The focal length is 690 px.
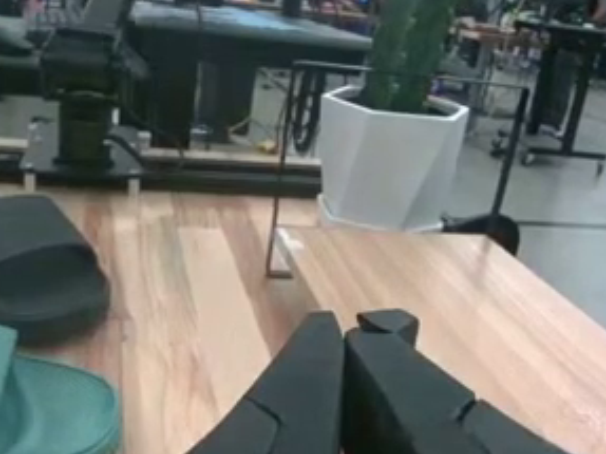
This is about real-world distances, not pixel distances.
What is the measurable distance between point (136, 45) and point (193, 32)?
0.318ft

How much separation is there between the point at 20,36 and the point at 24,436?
0.93 m

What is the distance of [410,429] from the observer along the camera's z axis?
69 millimetres

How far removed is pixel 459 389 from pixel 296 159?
0.82 m

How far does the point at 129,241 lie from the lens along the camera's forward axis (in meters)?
0.61

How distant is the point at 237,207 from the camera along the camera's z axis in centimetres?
74.3

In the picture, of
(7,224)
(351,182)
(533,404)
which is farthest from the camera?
(351,182)

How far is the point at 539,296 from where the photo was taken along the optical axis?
520 mm

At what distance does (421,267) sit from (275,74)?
0.79m

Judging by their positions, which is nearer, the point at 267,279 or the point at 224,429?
the point at 224,429

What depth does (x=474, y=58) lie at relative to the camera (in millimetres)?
4483

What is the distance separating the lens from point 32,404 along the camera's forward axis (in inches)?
13.52

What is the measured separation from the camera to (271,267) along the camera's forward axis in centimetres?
60.8

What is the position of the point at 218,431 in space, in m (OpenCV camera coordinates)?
(-0.008, 0.020, 0.068)

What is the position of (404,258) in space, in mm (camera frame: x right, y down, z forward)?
(80, 25, 553)

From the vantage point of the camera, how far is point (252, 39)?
3.845 ft

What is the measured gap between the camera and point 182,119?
1185 millimetres

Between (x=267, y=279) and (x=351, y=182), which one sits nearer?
(x=267, y=279)

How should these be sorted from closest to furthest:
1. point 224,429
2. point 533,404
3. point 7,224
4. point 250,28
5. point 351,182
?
point 224,429 < point 533,404 < point 7,224 < point 351,182 < point 250,28

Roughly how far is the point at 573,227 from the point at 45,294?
10.487 feet

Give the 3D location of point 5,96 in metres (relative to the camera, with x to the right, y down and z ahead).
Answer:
(-0.465, -0.205, 1.046)

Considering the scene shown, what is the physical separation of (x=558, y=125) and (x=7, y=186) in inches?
164.64
